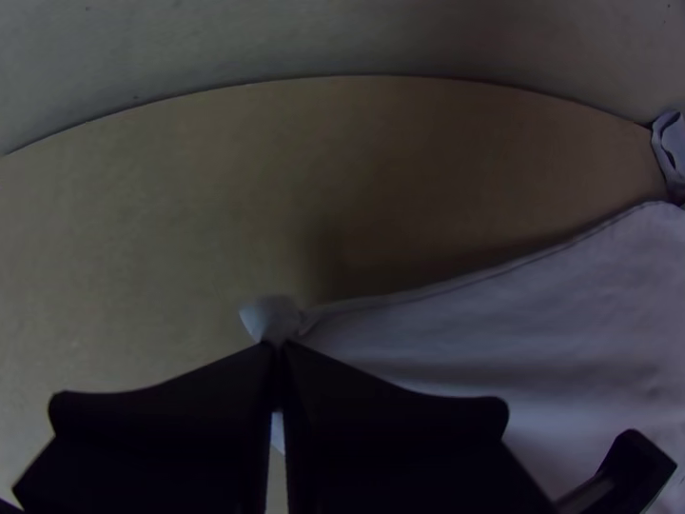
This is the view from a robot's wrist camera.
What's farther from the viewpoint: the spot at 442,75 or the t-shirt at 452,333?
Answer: Farther: the spot at 442,75
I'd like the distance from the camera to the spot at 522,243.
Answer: Somewhere near 167 millimeters.
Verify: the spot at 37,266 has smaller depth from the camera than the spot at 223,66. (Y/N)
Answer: Y
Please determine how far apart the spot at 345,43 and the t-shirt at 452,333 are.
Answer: It comes to 180 millimeters.
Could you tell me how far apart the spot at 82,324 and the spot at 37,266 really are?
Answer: About 56 millimeters apart.
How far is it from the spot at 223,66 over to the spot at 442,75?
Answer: My estimate is 156 millimeters.
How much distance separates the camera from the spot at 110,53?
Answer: It's 138 millimeters away.
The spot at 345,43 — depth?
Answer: Estimated at 179 millimeters.
